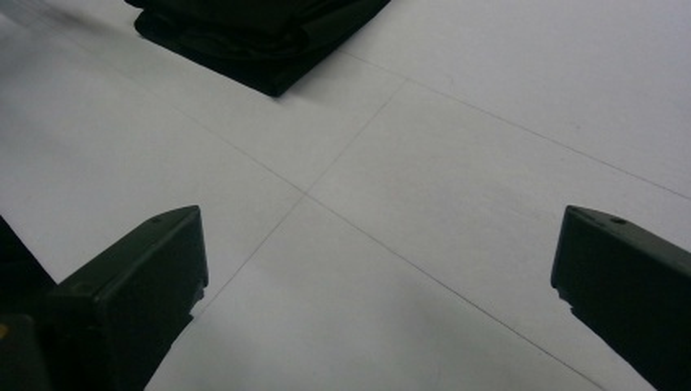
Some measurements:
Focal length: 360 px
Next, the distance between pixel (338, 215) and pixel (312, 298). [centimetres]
around 4.1 centimetres
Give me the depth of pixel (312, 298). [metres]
around 0.153 metres
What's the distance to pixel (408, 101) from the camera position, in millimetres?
around 199 millimetres
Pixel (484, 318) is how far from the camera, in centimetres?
around 14.1 centimetres
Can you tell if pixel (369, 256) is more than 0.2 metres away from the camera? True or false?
false
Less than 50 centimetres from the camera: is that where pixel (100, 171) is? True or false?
true
